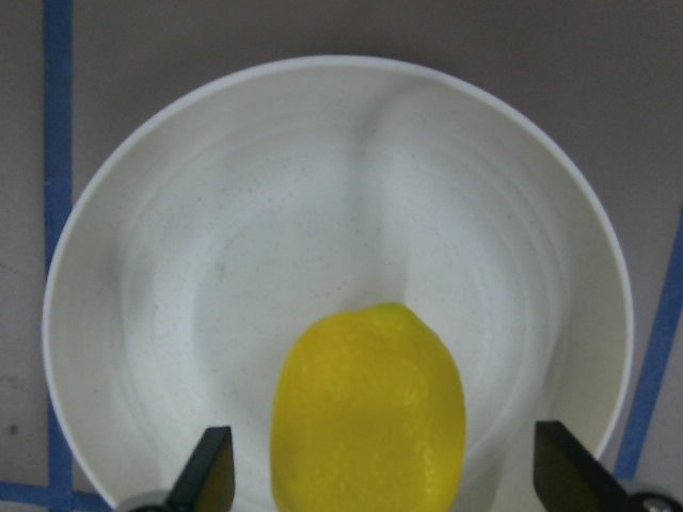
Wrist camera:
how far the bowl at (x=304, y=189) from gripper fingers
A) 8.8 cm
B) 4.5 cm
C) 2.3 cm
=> A) 8.8 cm
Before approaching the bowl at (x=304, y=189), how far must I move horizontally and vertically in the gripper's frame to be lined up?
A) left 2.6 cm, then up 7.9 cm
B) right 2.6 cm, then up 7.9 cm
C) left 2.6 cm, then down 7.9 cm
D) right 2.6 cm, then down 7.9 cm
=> A) left 2.6 cm, then up 7.9 cm
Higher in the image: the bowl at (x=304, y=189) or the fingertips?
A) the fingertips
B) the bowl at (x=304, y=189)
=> B) the bowl at (x=304, y=189)
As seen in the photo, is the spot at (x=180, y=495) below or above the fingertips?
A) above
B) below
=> B) below
